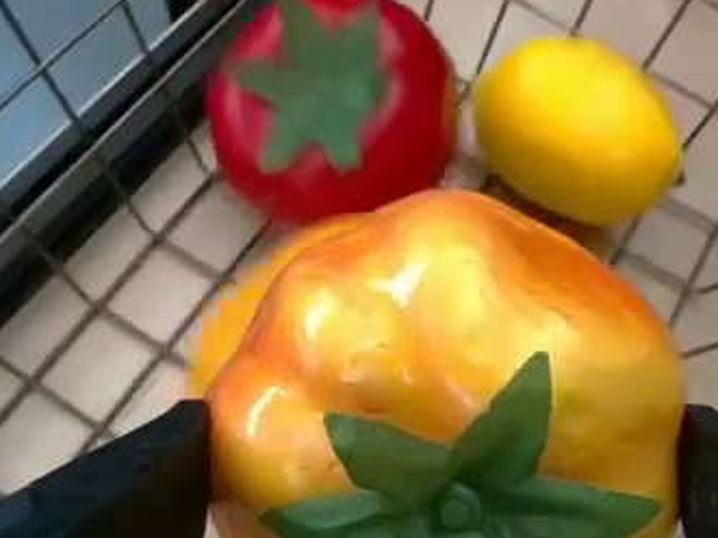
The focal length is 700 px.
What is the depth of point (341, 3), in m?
0.192
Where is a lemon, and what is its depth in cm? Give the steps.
Position in the image: (575, 126)
Opposite edges: (478, 80), (671, 187)
Size in pixels = sqrt((671 - 478)^2 + (187 - 80)^2) = 221 px
Actual size ≈ 6.7 cm
Distance from the camera = focal length * actual size / size in pixels = 700 * 6.7 / 221 = 21.2 cm
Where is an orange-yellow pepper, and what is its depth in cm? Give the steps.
Position in the image: (441, 439)
Opposite edges: (211, 442), (677, 442)
Size in pixels = 677 - 211 = 466 px
Actual size ≈ 6.6 cm
Distance from the camera = focal length * actual size / size in pixels = 700 * 6.6 / 466 = 9.9 cm
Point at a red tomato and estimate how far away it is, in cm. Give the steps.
Position in the image: (328, 96)
Opposite edges: (210, 123), (452, 73)
Size in pixels = sqrt((452 - 210)^2 + (123 - 73)^2) = 247 px
Actual size ≈ 6.8 cm
Distance from the camera = focal length * actual size / size in pixels = 700 * 6.8 / 247 = 19.3 cm
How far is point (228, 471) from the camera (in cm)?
9.9
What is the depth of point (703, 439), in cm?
9.5
